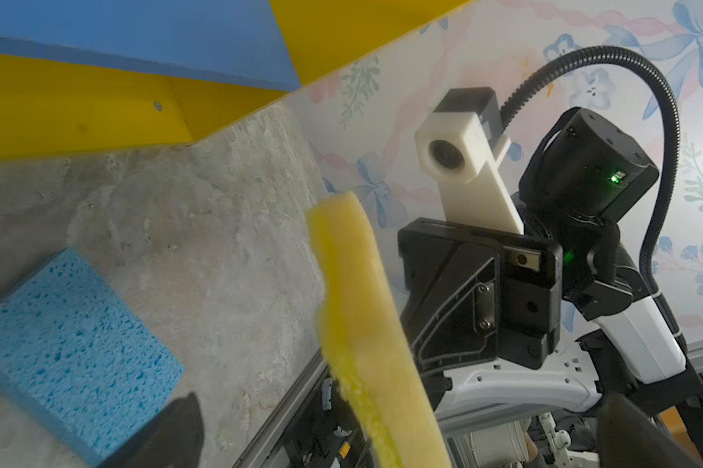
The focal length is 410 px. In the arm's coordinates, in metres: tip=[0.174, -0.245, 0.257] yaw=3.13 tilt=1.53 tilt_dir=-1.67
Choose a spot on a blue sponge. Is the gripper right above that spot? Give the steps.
Blue sponge: at (62, 348)
Where the gripper would land: left of the picture
Offset right in the picture ~ 0.016 m
Offset up in the picture ~ 0.111 m
Picture right, in the arm's axes = (cos(yaw), sin(yaw)) = (cos(3.13), sin(3.13)) = (-1.000, 0.012)
Picture up, in the arm's axes = (-sin(yaw), cos(yaw)) = (-0.012, -1.000)
Move = offset right * picture right + offset up * picture up = 0.016 * (-1.000, 0.012) + 0.111 * (-0.012, -1.000) = (-0.017, -0.111) m
Target = tip + move = (0.174, -0.245) + (-0.017, -0.111) = (0.157, -0.356) m
Length of the move = sqrt((-0.017)**2 + (-0.111)**2) = 0.112 m
Lined up (within 0.02 m)? 0.112 >= 0.02, so no
